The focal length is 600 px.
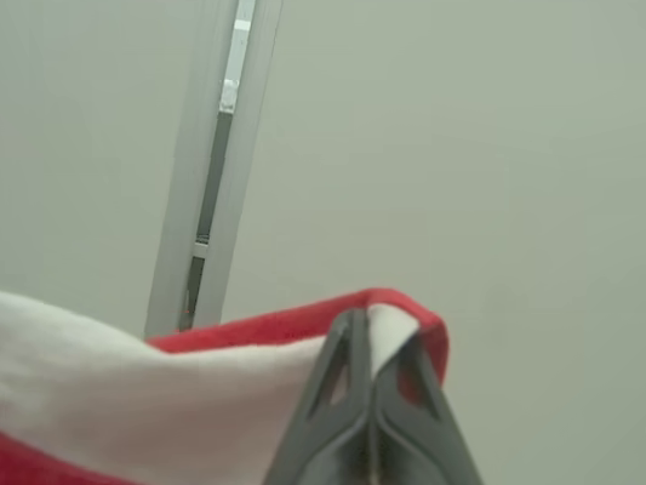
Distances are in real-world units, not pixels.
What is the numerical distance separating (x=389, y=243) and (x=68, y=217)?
1.235 feet

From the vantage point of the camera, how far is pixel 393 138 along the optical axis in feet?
2.285

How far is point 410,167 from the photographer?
0.694 meters

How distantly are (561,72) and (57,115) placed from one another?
584mm

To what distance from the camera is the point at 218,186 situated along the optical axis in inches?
27.97

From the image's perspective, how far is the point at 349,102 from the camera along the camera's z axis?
702 millimetres

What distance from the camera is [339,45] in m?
0.705

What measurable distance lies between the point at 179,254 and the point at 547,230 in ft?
1.393

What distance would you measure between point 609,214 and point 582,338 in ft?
0.481

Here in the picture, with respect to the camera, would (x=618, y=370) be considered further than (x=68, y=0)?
No

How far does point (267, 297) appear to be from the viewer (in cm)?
69.7

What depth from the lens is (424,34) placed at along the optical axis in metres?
0.698

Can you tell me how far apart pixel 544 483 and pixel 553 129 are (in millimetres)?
409

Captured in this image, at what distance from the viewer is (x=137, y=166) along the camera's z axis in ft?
2.349

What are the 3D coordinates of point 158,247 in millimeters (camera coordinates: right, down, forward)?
(-191, 7, 710)

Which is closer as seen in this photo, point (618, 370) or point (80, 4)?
point (618, 370)

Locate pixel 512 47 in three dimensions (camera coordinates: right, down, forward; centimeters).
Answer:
(21.7, -22.2, 69.1)

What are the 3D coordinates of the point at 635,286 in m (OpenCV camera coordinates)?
(0.360, 0.051, 0.671)

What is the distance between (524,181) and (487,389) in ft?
0.800

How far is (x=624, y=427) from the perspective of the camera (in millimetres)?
665
